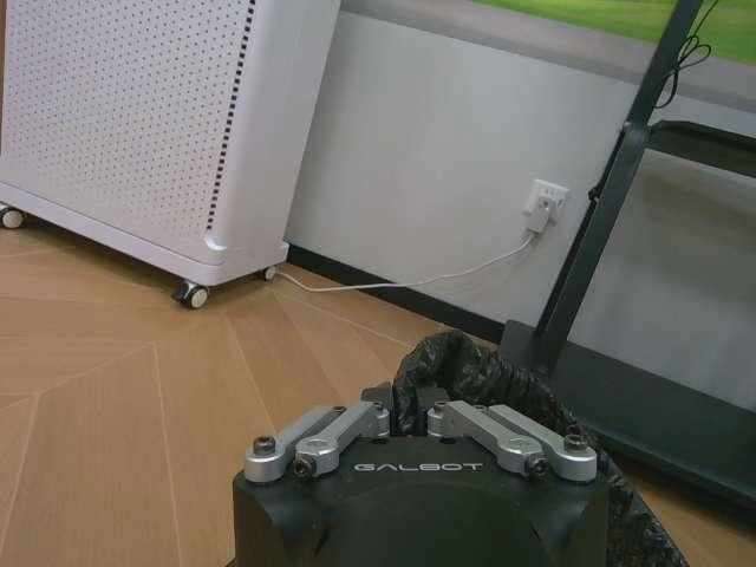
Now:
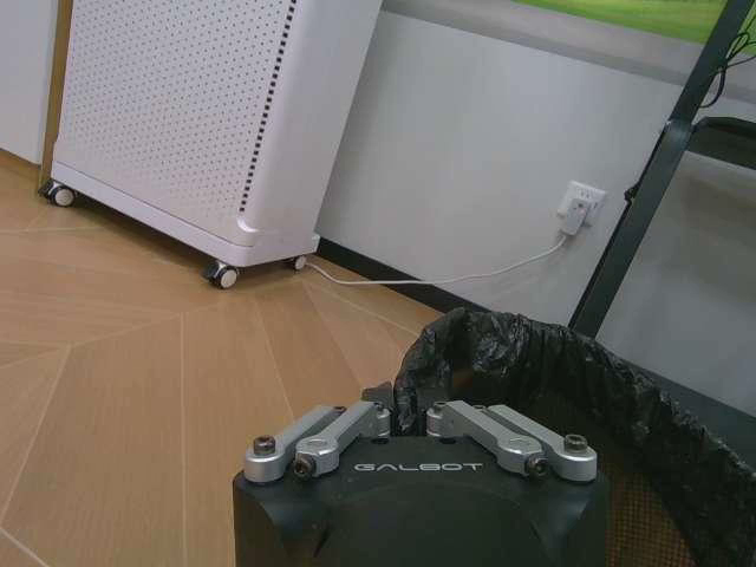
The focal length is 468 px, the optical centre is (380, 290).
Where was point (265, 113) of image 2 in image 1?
[227, 128]
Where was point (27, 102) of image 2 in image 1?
out of view
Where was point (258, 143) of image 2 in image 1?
[221, 159]
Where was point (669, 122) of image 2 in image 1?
[627, 122]
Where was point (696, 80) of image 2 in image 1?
[651, 81]
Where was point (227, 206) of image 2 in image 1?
[193, 224]
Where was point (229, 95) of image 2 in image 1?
[188, 108]
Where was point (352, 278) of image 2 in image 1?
[324, 284]
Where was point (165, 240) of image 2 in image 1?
[128, 259]
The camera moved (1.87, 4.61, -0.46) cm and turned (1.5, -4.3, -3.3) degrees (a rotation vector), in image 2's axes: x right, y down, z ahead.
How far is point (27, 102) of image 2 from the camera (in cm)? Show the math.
Match in image 1: out of view, so can't triangulate
Depth by eye ≈ 103.2 cm
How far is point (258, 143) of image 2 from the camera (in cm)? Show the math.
Match in image 1: (221, 159)
Lens distortion: small
Corrected for the turn = (221, 159) rotated by (-1.5, 4.3, 3.3) degrees = (267, 167)
Shift in y = 167 - 143 = 24 px
Pixels from centre = 167 - 290 = -123 px
Depth = (focal length * move down - pixels from centre * move ahead) / shift = (468 * 4.61 - (-123) * (-0.46)) / 24 = (2157.48 - 56.58) / 24 = 2100.9 / 24 = 87.5 cm
